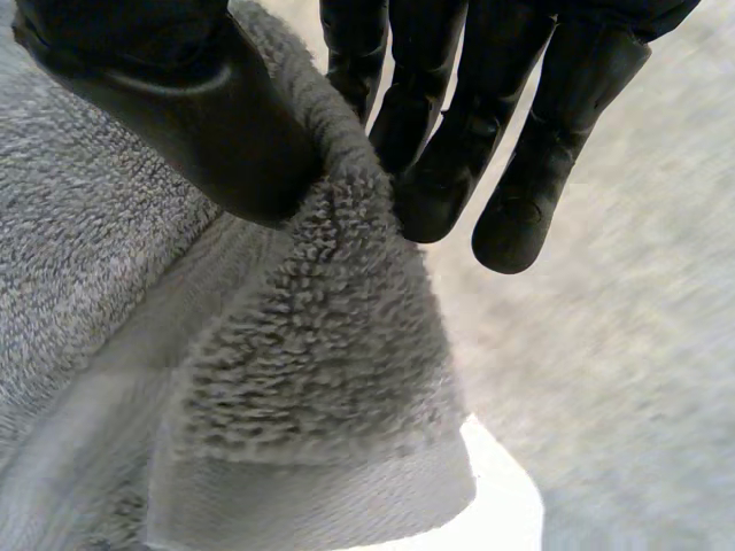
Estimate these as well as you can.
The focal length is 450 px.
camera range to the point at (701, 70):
21.0 inches
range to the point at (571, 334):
25.4 inches
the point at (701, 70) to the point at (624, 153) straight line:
4.6 inches
